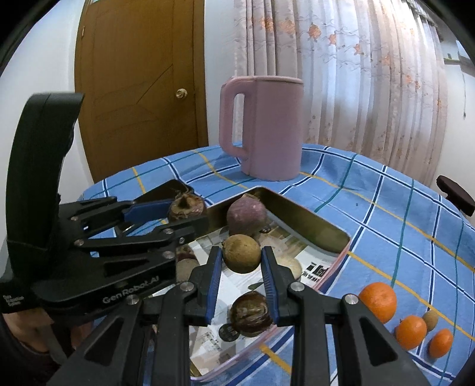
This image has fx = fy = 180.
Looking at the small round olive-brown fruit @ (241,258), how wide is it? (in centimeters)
around 2.4 centimeters
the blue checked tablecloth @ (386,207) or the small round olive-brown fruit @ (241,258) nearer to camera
the small round olive-brown fruit
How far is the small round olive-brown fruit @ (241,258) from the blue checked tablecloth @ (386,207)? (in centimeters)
around 32.9 centimeters
